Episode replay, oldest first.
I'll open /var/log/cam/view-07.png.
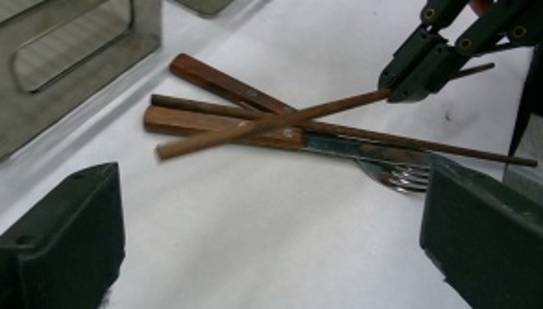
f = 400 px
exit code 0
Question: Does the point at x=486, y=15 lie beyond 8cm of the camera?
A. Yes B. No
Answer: A

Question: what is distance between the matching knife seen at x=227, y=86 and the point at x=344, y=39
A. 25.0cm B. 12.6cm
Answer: B

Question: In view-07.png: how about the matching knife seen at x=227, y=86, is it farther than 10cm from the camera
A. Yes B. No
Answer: A

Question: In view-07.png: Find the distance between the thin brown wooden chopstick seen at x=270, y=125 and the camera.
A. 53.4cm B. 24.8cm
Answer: B

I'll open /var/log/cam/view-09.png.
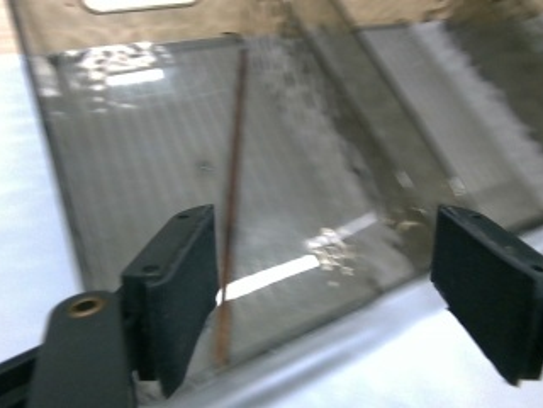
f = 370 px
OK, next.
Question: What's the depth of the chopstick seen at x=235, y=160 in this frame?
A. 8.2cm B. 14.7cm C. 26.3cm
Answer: C

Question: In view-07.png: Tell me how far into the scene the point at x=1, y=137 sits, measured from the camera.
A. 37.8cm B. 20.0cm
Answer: B

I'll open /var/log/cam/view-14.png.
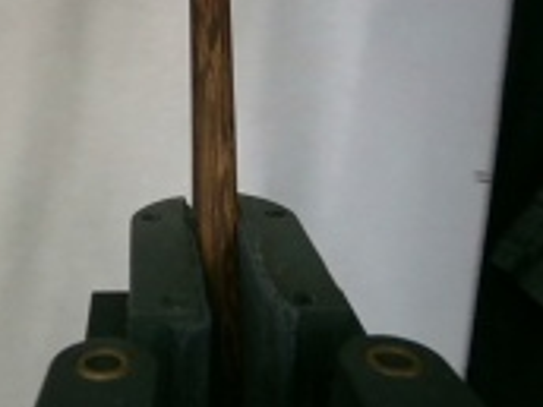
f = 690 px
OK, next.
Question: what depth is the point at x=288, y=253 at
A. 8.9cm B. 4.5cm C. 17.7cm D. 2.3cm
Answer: A

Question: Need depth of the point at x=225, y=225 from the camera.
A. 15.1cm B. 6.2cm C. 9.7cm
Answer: C

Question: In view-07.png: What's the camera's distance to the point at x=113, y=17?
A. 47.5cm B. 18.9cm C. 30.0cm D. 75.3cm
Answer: C

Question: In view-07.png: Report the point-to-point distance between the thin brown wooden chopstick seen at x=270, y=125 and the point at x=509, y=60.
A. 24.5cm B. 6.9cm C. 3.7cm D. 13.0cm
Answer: A

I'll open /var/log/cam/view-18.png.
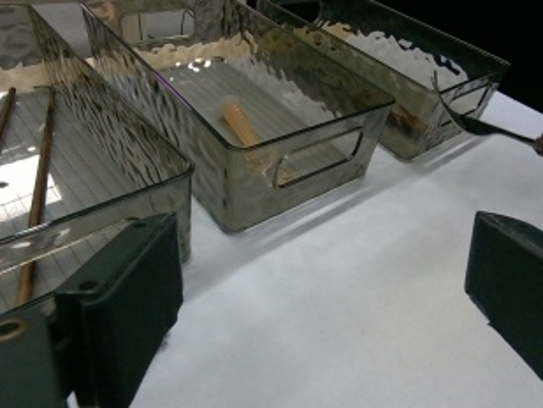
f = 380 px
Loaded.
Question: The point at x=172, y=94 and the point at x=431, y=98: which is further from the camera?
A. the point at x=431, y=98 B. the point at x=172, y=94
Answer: A

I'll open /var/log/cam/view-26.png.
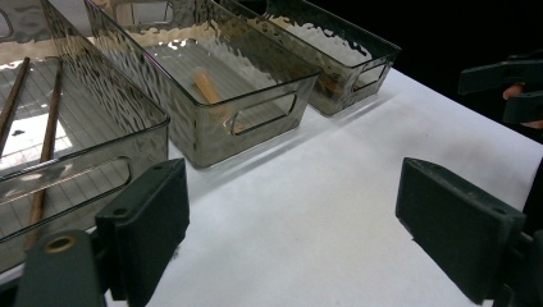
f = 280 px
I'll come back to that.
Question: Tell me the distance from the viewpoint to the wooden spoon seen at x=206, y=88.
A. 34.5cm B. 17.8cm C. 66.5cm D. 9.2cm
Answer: A

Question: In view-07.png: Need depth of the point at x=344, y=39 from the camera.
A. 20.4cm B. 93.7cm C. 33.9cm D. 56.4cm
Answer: C

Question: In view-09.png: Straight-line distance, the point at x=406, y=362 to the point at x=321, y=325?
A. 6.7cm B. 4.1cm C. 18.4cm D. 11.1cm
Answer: A

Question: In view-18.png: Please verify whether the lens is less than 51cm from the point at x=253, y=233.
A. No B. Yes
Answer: B

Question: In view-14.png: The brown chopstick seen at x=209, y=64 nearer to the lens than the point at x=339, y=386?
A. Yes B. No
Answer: B

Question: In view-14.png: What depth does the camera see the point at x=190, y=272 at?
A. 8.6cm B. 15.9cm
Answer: A

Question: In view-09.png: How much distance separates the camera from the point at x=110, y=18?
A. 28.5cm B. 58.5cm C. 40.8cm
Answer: A

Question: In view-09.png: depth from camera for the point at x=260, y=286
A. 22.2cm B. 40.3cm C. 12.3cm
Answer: A

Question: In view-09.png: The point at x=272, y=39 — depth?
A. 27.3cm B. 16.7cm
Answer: A

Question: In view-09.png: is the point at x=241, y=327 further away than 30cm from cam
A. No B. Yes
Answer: A

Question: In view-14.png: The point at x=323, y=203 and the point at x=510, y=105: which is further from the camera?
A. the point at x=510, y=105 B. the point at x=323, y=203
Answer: A

